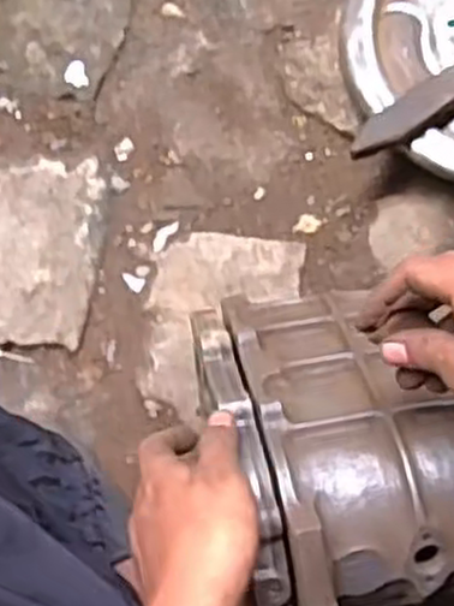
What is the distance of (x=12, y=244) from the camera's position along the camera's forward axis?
2.618 feet

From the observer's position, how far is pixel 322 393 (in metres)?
0.581

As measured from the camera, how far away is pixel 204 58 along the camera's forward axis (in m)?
0.834

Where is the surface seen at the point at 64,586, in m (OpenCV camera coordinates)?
(-0.079, 0.136, 0.453)

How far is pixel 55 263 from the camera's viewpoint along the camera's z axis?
79.6 cm

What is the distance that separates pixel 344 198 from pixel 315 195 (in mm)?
26

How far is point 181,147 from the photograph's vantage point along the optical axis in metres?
0.822

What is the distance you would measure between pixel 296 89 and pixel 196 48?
100mm

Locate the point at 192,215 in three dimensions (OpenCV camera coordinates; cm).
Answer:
(-3.1, -7.8, 81.7)

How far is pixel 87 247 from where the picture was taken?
80.9 centimetres

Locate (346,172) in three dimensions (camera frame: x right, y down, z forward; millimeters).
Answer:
(107, -118, 822)

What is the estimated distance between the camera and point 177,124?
2.711ft

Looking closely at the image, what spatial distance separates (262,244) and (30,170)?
21.8 centimetres

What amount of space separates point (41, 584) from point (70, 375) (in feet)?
1.201

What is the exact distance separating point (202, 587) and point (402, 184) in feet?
1.564

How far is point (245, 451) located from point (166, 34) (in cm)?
44.5

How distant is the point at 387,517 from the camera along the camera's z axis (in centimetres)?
52.7

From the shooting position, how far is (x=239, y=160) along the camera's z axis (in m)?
0.821
